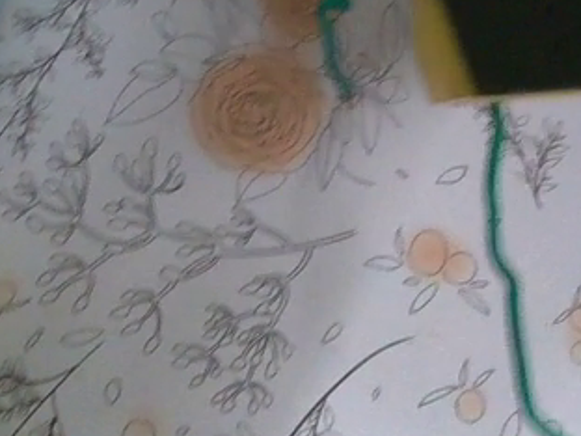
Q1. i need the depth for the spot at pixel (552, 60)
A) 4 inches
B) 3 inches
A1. A)

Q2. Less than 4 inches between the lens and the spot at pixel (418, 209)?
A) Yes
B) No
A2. B)

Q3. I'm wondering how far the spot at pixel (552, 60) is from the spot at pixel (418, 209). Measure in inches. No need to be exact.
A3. 4 inches

